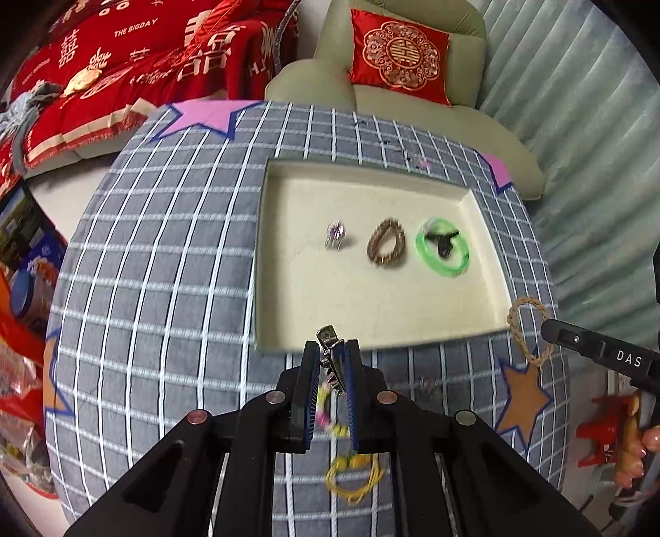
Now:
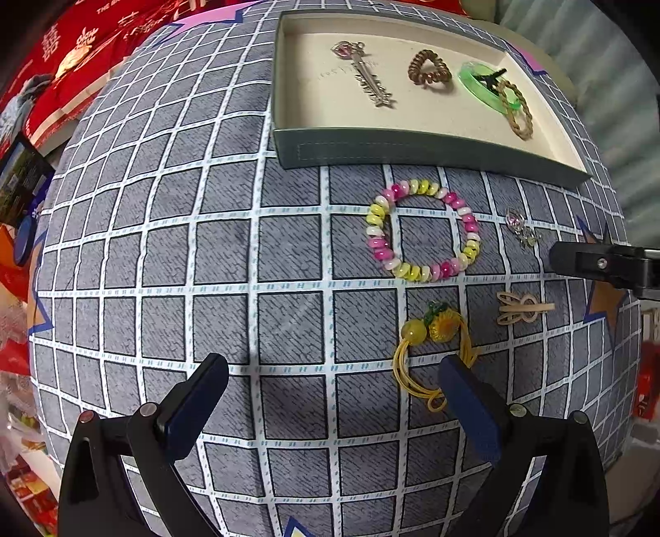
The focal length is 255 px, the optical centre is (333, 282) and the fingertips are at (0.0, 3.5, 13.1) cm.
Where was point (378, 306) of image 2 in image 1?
[318, 449]
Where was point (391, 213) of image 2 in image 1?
[331, 393]
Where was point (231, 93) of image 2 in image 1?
[220, 261]
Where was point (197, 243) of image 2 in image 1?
[203, 400]
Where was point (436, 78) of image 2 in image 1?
[391, 258]
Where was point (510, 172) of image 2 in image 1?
[435, 343]
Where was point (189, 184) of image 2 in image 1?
[192, 352]
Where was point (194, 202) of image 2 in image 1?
[198, 369]
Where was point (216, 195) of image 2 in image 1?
[214, 368]
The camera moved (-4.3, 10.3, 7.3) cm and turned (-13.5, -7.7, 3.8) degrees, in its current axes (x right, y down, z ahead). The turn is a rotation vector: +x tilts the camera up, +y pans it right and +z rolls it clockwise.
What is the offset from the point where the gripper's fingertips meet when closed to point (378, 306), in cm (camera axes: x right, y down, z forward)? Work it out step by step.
Same point in image 1: (318, 449)
Lens distortion: too large to triangulate
Depth ≈ 14.1 cm
Right of the camera = (x - centre x) * depth / focal length = (378 - 333) * 14.1 / 255 = 2.5 cm
Down from the camera = (y - centre y) * depth / focal length = (306 - 282) * 14.1 / 255 = 1.3 cm
Offset = (right, down, depth) - fingertips = (2.5, 1.3, 14.1) - (0.0, 3.5, 13.1) = (2.5, -2.2, 1.0) cm
Between the fingers? no
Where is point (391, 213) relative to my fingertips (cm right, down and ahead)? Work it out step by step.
Same point in image 1: (331, 393)
Lens distortion: too large to triangulate
Depth ≈ 15.0 cm
Right of the camera ≈ 3.6 cm
Down from the camera ≈ -4.2 cm
Offset = (right, down, depth) - fingertips = (3.6, -4.2, 15.0) - (0.0, 3.5, 13.1) = (3.6, -7.7, 1.9) cm
Between the fingers? no
